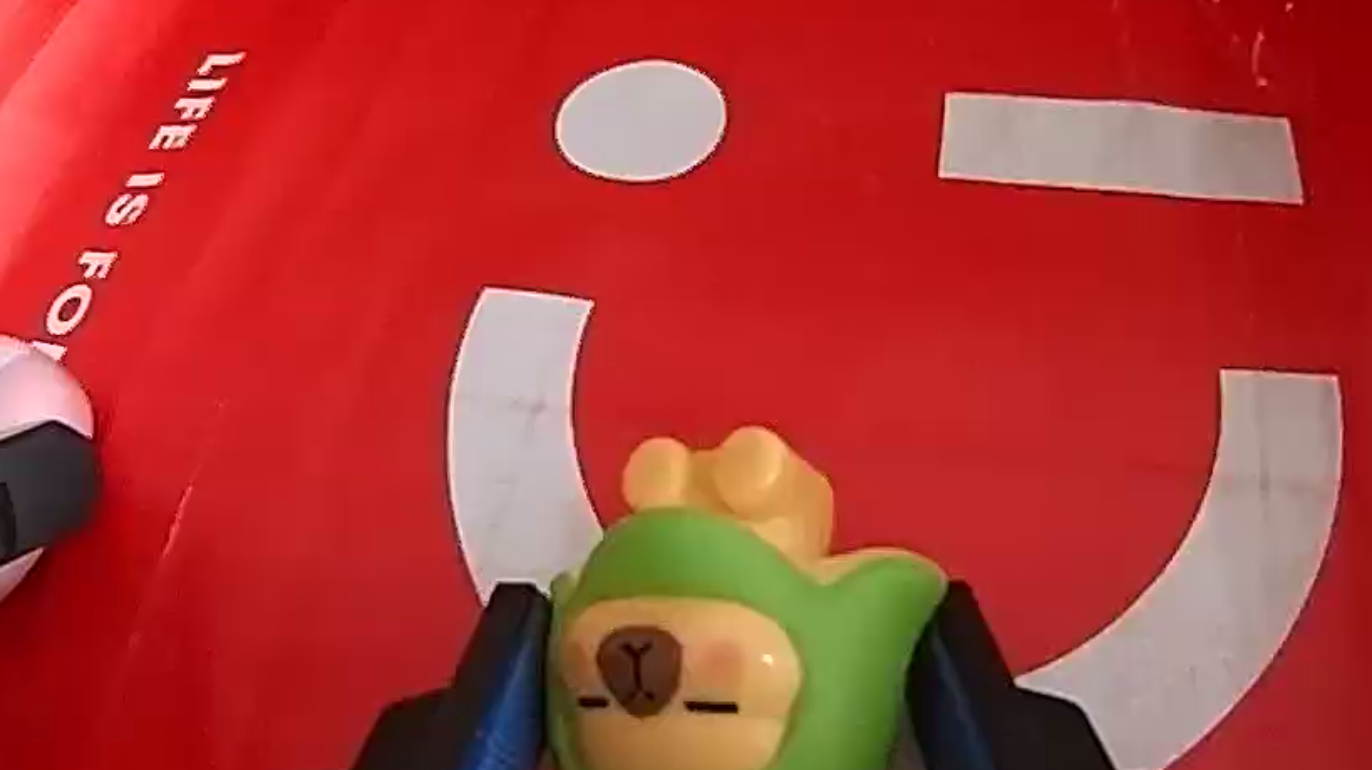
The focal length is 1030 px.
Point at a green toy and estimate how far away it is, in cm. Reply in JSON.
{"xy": [727, 680], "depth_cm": 9.3}
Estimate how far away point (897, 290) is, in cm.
16.2
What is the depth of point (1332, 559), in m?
0.123
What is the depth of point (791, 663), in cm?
9.4
